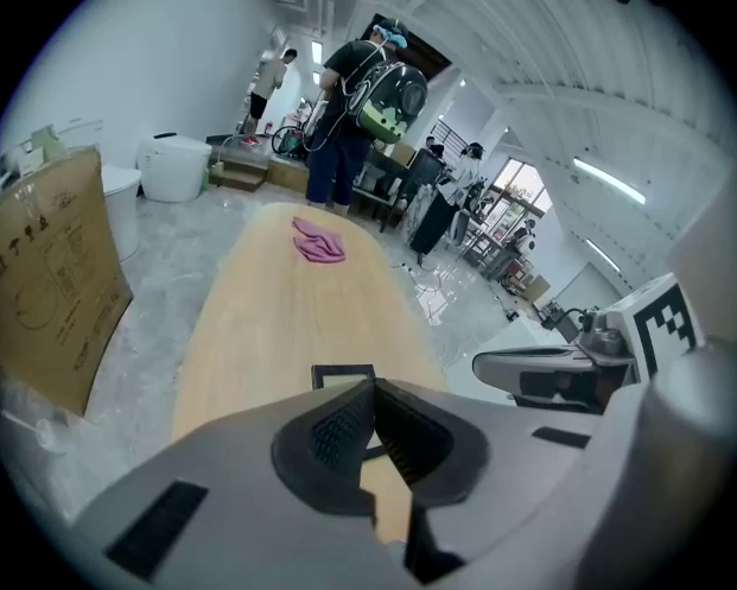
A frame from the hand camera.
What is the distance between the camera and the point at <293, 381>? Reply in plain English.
The depth is 0.247 m.
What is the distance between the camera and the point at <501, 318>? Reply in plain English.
The depth is 2.330 m.
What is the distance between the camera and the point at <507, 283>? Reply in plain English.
The depth is 4.072 m.
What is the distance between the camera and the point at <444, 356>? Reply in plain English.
The depth is 1.169 m.
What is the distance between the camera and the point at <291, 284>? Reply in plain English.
The depth is 0.381 m.
